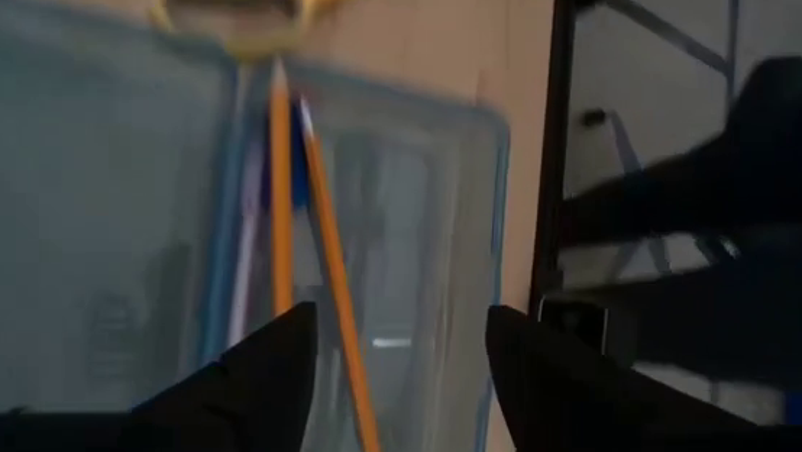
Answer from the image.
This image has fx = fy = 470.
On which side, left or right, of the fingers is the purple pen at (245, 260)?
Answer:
left
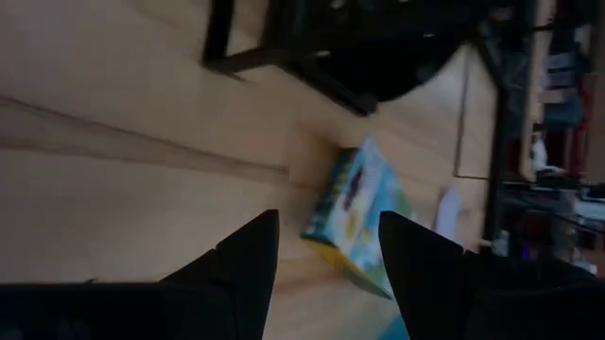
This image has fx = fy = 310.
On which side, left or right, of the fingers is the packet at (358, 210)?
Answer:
right
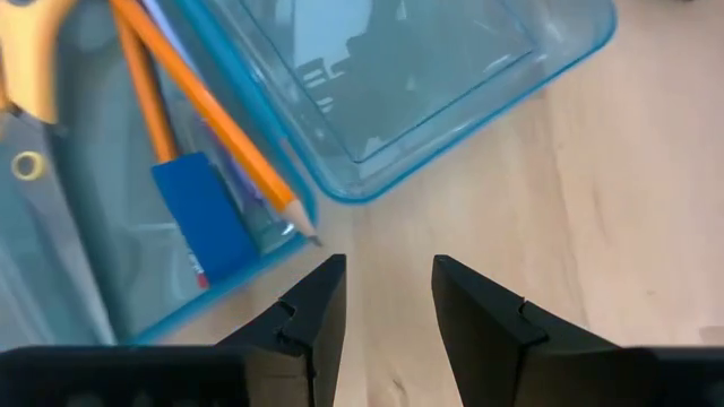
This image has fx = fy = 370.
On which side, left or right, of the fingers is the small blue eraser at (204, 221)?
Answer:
left
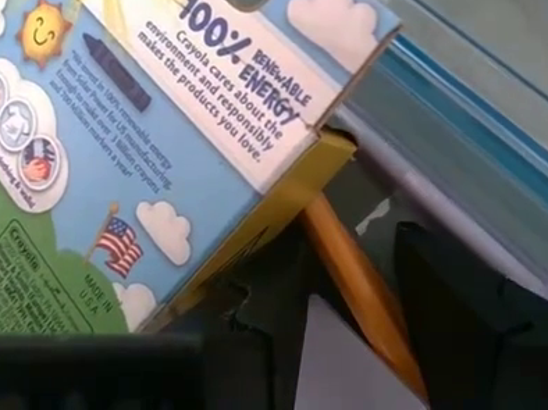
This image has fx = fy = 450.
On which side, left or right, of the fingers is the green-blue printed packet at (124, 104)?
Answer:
left
